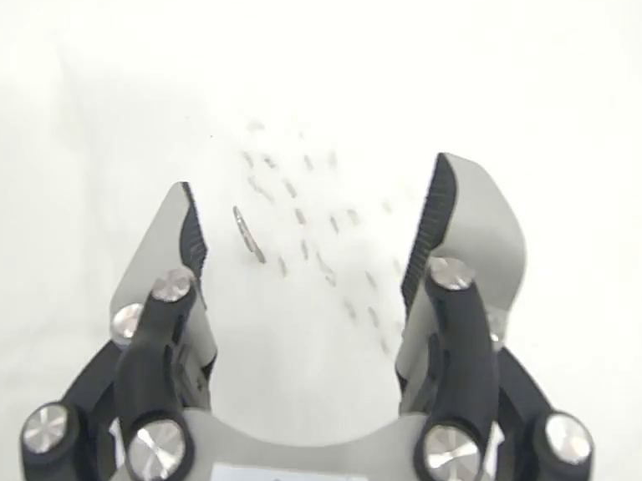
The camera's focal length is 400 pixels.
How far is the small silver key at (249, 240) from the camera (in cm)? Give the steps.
True size ≈ 2.8 cm
Edges: (232, 208), (261, 263)
Size in the image = √((261 - 232)² + (263 - 208)²) = 62 px
Depth = focal length × true size / size in the image = 400 × 2.8 / 62 = 18.1 cm
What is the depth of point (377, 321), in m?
0.171
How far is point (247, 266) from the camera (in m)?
0.174
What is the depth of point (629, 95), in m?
0.225
